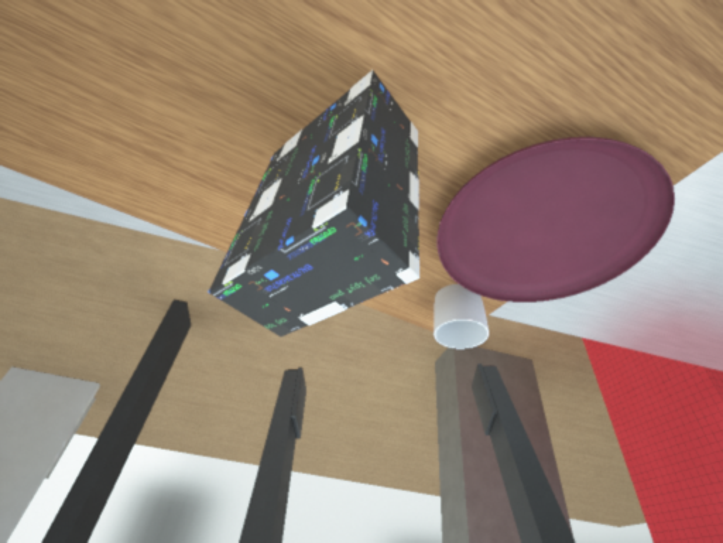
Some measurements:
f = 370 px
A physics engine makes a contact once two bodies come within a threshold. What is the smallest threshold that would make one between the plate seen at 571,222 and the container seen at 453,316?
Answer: Approx. 0.6 cm.
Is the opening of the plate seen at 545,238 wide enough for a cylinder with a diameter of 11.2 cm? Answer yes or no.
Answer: Yes.
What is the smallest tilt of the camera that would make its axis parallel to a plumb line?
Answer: Approx. 48 degrees.
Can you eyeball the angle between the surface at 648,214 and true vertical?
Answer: Approx. 69 degrees.
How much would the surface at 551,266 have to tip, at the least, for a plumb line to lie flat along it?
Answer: Approx. 90 degrees.
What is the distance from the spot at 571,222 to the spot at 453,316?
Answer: Approx. 15.4 cm.
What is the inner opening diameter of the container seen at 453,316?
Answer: Approx. 6.0 cm.
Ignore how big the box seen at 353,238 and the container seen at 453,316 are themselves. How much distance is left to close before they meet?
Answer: Approx. 18.9 cm.
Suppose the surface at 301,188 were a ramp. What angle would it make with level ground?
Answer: Approx. 90 degrees.
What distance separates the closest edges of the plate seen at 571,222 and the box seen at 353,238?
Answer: Approx. 6.1 cm.
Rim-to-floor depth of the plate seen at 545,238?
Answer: Approx. 1.4 cm.
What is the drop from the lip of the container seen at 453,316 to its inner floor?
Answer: Approx. 5.1 cm.
